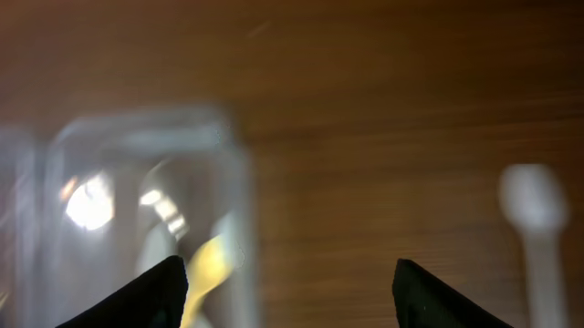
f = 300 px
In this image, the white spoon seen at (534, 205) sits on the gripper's right.
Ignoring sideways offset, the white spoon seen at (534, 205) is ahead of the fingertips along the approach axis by 6 in.
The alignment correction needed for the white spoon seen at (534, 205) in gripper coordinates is 9 in to the right and 3 in down.
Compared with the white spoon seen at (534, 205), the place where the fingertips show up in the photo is lower.
